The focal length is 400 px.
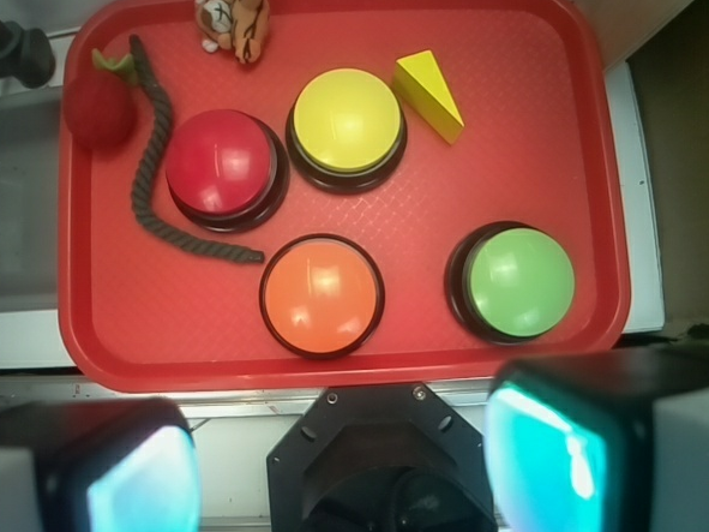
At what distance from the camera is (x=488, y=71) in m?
0.30

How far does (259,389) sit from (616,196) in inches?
11.32

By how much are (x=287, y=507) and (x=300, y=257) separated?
6.34 inches

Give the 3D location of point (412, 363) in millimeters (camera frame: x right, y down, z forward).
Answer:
(39, 66, 269)

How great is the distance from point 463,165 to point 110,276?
266 millimetres

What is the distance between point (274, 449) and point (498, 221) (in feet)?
0.73

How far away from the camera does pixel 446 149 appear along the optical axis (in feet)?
0.96

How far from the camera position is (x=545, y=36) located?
0.31m

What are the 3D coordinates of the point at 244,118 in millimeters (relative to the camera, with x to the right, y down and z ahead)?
(-72, -97, 258)

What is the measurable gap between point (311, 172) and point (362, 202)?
0.04m

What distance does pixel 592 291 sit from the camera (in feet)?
0.95

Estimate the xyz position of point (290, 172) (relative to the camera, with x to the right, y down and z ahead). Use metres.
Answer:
(-0.045, -0.067, 0.284)

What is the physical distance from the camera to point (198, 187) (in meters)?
0.25

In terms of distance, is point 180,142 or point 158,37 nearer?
point 180,142

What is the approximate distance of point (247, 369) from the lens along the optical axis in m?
0.26

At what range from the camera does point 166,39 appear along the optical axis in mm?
288

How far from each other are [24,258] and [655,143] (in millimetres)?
484

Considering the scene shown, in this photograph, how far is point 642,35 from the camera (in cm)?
25.8

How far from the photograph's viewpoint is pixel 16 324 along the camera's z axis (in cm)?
26.7
